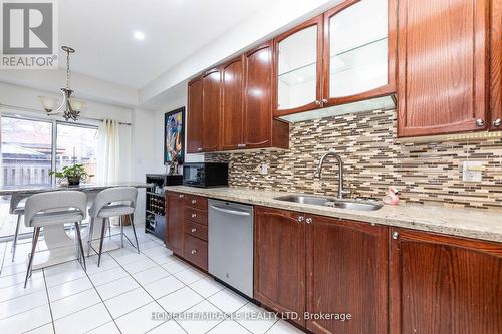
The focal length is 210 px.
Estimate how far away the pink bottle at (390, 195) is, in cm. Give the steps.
Edge pixels: (390, 185), (390, 204)
Actual span ≈ 13.5 cm
Span in pixels = 204 - 185 = 19 px
Depth = focal length × actual span / span in pixels = 210 × 13.5 / 19 = 149.2 cm
